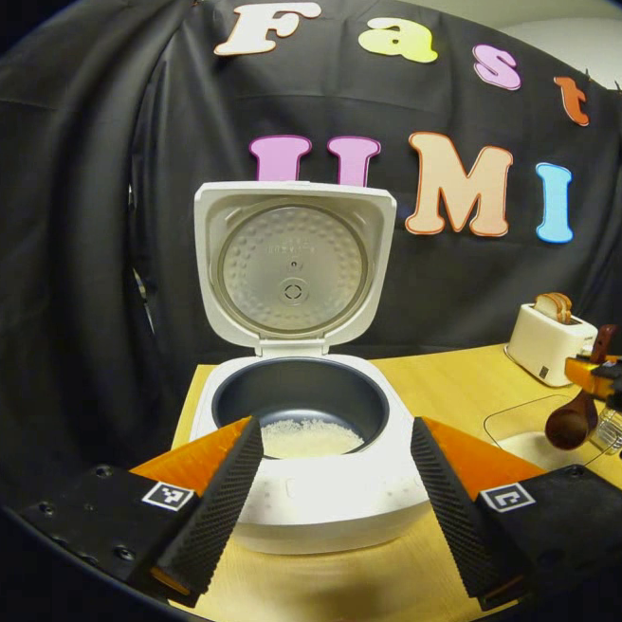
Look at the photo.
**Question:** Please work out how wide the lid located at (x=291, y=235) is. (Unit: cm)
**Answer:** Approximately 22.3 centimetres.

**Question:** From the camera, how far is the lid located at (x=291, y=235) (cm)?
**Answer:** Approximately 32.7 centimetres.

